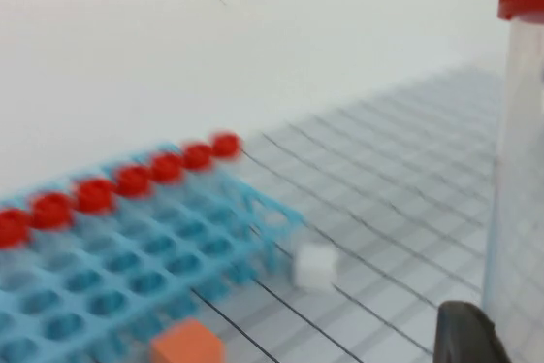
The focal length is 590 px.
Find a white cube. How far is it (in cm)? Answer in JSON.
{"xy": [315, 265], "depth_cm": 51.6}
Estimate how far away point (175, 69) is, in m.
0.681
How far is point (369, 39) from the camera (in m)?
0.927
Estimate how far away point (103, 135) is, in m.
0.649
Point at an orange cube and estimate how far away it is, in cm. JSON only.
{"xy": [186, 358], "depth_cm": 39.6}
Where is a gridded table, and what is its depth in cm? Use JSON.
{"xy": [417, 202], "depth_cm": 68.5}
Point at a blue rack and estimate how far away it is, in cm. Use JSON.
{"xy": [127, 269], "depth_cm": 46.9}
